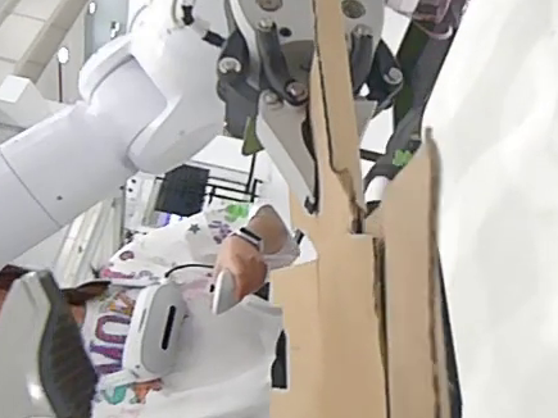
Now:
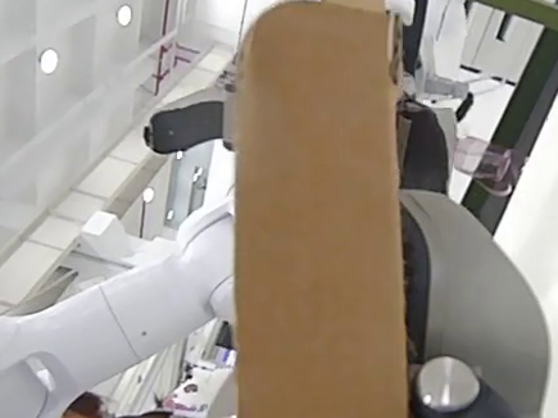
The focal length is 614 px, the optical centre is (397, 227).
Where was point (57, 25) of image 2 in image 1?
out of view
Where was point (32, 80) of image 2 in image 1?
out of view
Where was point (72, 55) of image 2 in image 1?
out of view
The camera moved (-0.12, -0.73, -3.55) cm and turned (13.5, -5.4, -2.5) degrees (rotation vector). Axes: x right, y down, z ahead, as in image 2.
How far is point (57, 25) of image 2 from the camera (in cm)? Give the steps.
In image 1: out of view, so can't triangulate
Estimated depth ≈ 557.0 cm
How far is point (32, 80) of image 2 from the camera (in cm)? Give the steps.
In image 1: out of view, so can't triangulate
Estimated depth ≈ 553.9 cm
